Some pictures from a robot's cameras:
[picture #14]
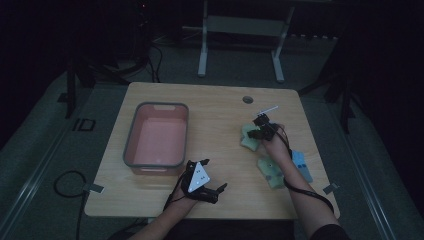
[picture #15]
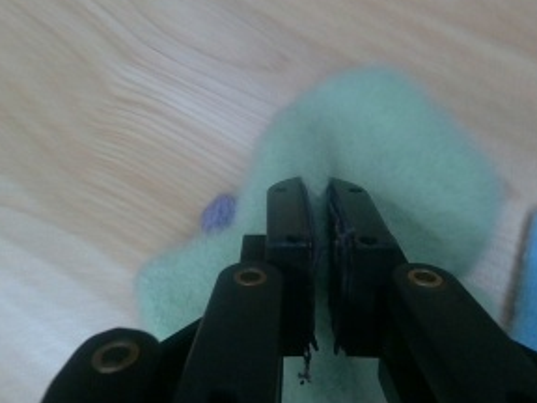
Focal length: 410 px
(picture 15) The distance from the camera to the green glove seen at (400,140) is 0.13 m.
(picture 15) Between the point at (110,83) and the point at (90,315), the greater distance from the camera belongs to the point at (110,83).
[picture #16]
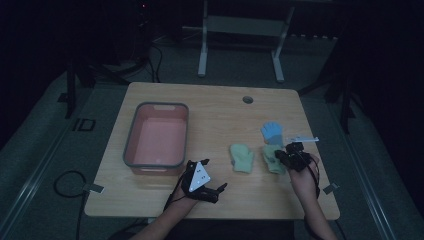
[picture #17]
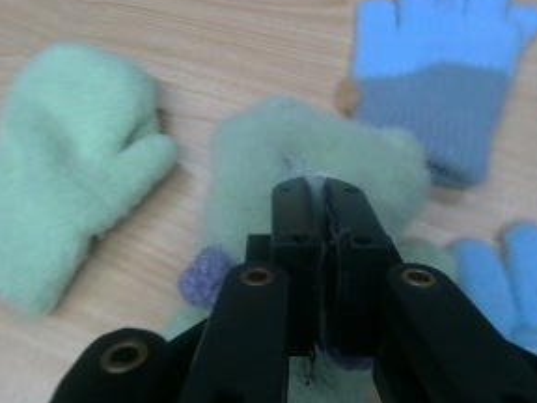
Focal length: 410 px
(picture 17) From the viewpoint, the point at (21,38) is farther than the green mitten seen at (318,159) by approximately 0.09 m.
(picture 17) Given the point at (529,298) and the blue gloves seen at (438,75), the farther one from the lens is the blue gloves seen at (438,75).
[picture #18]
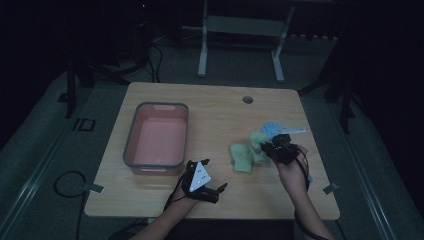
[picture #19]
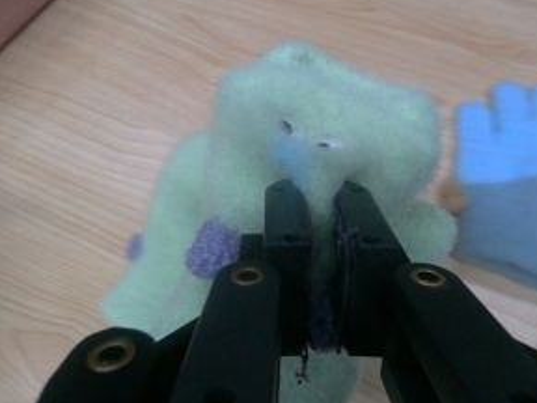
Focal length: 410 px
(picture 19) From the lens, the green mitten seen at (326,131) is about 0.11 m away.
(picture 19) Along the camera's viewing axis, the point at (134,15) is 0.29 m out.
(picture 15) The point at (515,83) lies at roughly 0.14 m from the camera.
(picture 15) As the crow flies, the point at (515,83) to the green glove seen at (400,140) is 0.06 m.
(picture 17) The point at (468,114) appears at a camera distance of 0.17 m.
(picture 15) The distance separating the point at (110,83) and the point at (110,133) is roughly 0.02 m.
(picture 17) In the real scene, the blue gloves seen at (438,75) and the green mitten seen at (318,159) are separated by 0.09 m, point to point.
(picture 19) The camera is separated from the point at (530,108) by 0.23 m.
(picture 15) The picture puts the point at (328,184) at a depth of 0.11 m.
